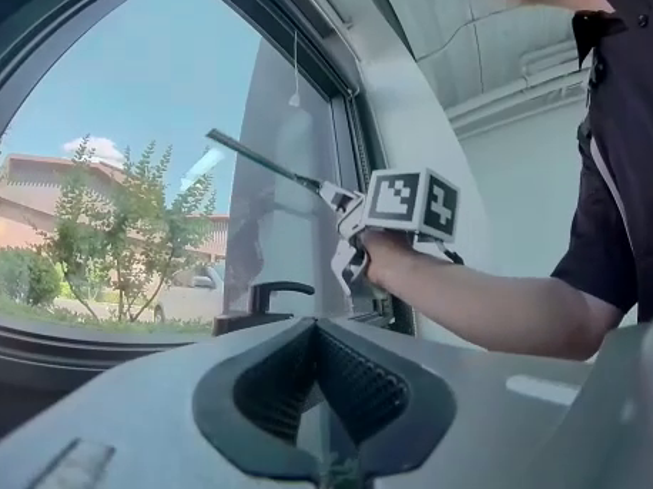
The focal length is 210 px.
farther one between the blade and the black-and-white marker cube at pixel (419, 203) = blade
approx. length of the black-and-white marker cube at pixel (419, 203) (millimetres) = 97
